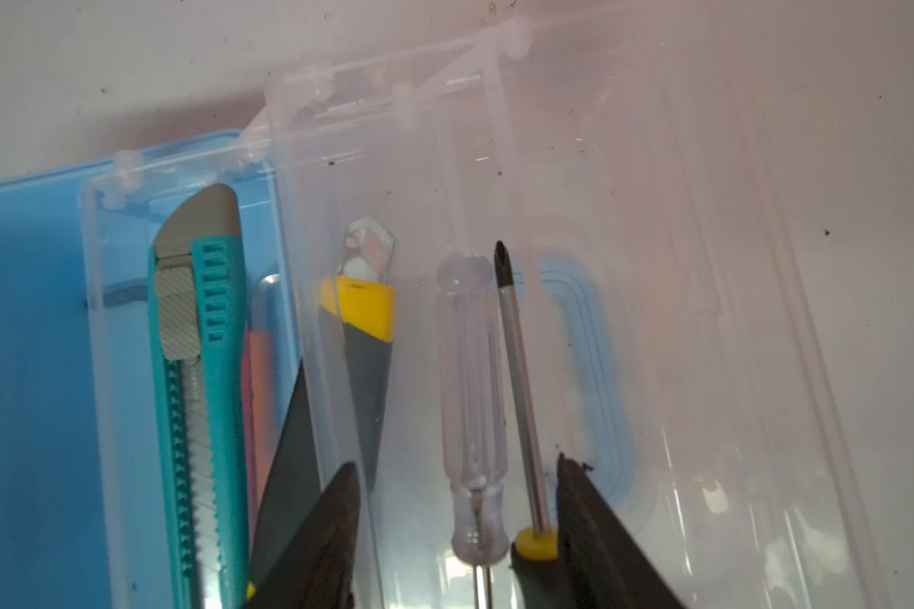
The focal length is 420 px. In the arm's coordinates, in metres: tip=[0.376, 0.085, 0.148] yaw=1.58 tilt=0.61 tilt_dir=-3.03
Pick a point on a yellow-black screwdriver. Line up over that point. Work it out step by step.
Yellow-black screwdriver: at (517, 379)
Going straight down, the gripper lands at: (451, 454)
Error right in the picture ≈ 0.018 m
Error up in the picture ≈ 0.019 m
Picture right, in the arm's axes = (cos(yaw), sin(yaw)) = (cos(1.58), sin(1.58)) = (-0.009, 1.000)
Picture up, in the arm's axes = (-sin(yaw), cos(yaw)) = (-1.000, -0.009)
Move = error right × picture right + error up × picture up = 0.018 × (-0.009, 1.000) + 0.019 × (-1.000, -0.009) = (-0.019, 0.018) m
Goal = tip + move = (0.376, 0.085) + (-0.019, 0.018) = (0.357, 0.103) m
Distance to move = √((-0.019)² + 0.018²) = 0.026 m
Lined up already (within 0.02 m)? 0.026 ≥ 0.02, so no
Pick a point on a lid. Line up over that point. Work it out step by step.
Lid: at (685, 262)
Going straight down, the gripper lands at: (451, 454)
Error right in the picture ≈ 0.123 m
Error up in the picture ≈ 0.061 m
Picture right, in the arm's axes = (cos(yaw), sin(yaw)) = (cos(1.58), sin(1.58)) = (-0.009, 1.000)
Picture up, in the arm's axes = (-sin(yaw), cos(yaw)) = (-1.000, -0.009)
Move = error right × picture right + error up × picture up = 0.123 × (-0.009, 1.000) + 0.061 × (-1.000, -0.009) = (-0.062, 0.122) m
Goal = tip + move = (0.376, 0.085) + (-0.062, 0.122) = (0.314, 0.207) m
Distance to move = √((-0.062)² + 0.122²) = 0.137 m
Lined up already (within 0.02 m)? 0.137 ≥ 0.02, so no
